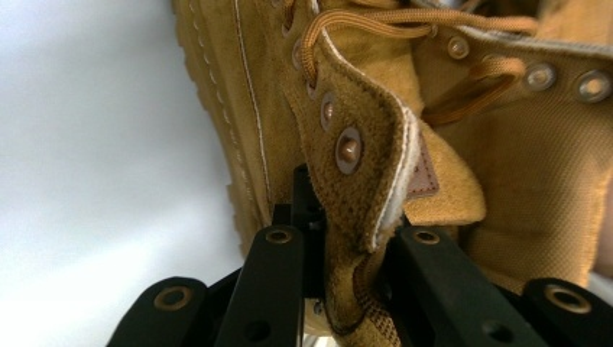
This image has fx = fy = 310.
Let me know whether the surface at 433,246 is farther from the camera than 1 inch. Write 1 for yes and 0 for no. -> 1
What depth would a depth sensor at the camera report for the surface at 48,87? (Unit: inches) Just the number. -> 6.8
Please tell me the depth of the surface at 187,153 as seen from the camera. (Unit: inches) Just the number. -> 8.4
